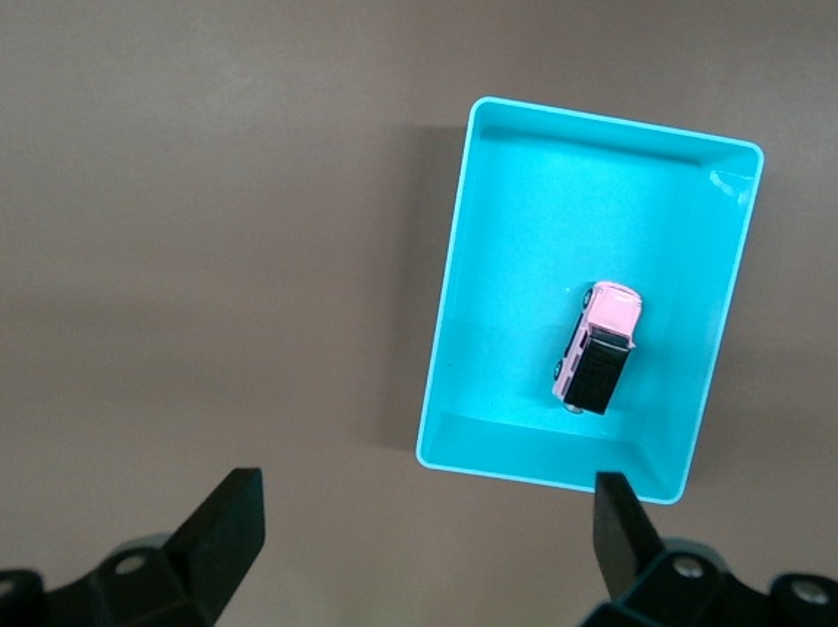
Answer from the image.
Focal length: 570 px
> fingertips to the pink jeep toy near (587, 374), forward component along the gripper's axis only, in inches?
Around 14.2 inches.
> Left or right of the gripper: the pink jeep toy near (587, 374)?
Right.
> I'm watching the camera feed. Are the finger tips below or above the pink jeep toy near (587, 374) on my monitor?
Below.
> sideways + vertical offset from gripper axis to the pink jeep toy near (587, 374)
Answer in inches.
Right by 4.8 inches, down by 2.9 inches.
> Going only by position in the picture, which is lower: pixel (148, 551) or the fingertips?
Pixel (148, 551).
